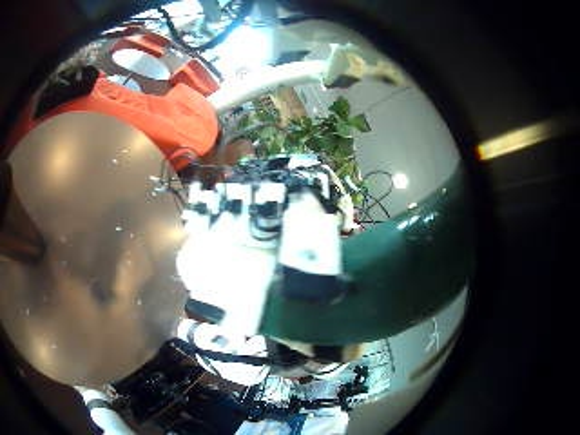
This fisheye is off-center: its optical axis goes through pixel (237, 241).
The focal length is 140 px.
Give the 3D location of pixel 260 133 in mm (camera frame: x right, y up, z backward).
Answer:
(369, 1625, -1672)

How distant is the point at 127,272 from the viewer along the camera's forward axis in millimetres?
338

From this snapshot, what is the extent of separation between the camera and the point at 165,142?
68.3cm

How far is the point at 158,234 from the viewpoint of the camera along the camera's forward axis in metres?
0.458

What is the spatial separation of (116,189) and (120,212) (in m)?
0.082

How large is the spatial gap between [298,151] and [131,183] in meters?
1.034

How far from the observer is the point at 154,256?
43.1cm

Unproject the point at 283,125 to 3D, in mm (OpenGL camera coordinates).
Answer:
(670, 1609, -1453)

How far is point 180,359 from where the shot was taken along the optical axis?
0.446m

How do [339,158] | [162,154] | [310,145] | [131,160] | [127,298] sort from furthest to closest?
1. [310,145]
2. [339,158]
3. [162,154]
4. [131,160]
5. [127,298]

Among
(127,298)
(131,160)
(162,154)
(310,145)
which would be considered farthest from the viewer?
(310,145)

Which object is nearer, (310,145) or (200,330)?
(200,330)

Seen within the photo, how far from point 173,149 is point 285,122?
1630mm

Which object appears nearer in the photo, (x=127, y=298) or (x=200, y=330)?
(x=127, y=298)

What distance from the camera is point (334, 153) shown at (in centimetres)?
111.4

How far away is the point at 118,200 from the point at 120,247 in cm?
15.2

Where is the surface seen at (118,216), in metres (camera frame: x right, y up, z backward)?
(-0.363, 0.078, -0.335)

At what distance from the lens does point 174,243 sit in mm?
514

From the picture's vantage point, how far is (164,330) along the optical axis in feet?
1.283

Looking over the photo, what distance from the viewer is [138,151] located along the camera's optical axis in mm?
395

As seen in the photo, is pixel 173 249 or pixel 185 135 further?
pixel 185 135

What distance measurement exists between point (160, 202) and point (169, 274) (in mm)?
283

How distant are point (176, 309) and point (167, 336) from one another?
0.109m
